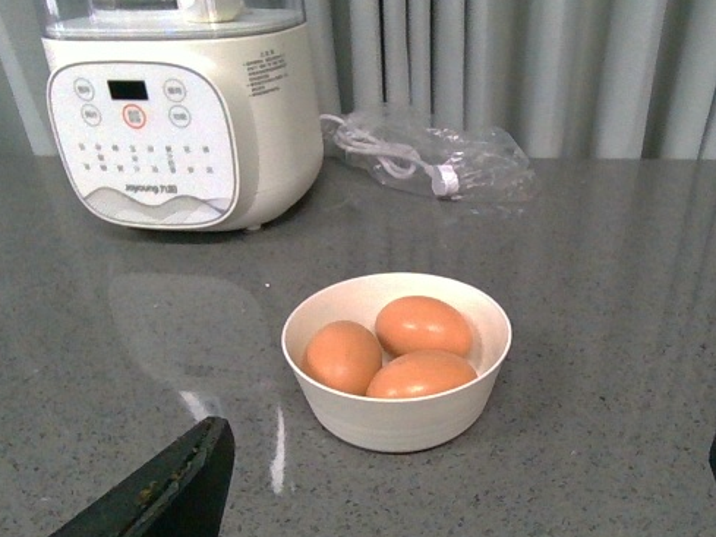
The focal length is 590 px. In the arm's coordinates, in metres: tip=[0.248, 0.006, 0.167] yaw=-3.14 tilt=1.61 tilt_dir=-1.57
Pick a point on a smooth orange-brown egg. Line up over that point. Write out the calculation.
Smooth orange-brown egg: at (413, 324)
Going straight down, the gripper lands: below the picture
Gap right in the picture ≈ -0.012 m
Gap up in the picture ≈ 0.205 m
Picture right, in the arm's axes = (cos(yaw), sin(yaw)) = (cos(-3.14), sin(-3.14)) = (-1.000, -0.002)
Picture up, in the arm's axes = (-sin(yaw), cos(yaw)) = (0.002, -1.000)
Move = gap right · picture right + gap up · picture up = -0.012 · (-1.000, -0.002) + 0.205 · (0.002, -1.000) = (0.012, -0.205) m
Goal = tip + move = (0.248, 0.006) + (0.012, -0.205) = (0.260, -0.199) m
Distance to move = √(0.012² + (-0.205)²) = 0.205 m
Already lined up (within 0.02 m)? 0.205 ≥ 0.02, so no
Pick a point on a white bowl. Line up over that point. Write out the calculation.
White bowl: at (371, 423)
Going straight down, the gripper lands: below the picture
Gap right in the picture ≈ -0.031 m
Gap up in the picture ≈ 0.133 m
Picture right, in the arm's axes = (cos(yaw), sin(yaw)) = (cos(-3.14), sin(-3.14)) = (-1.000, -0.002)
Picture up, in the arm's axes = (-sin(yaw), cos(yaw)) = (0.002, -1.000)
Move = gap right · picture right + gap up · picture up = -0.031 · (-1.000, -0.002) + 0.133 · (0.002, -1.000) = (0.031, -0.133) m
Goal = tip + move = (0.248, 0.006) + (0.031, -0.133) = (0.279, -0.127) m
Distance to move = √(0.031² + (-0.133)²) = 0.137 m
Already lined up (within 0.02 m)? 0.137 ≥ 0.02, so no
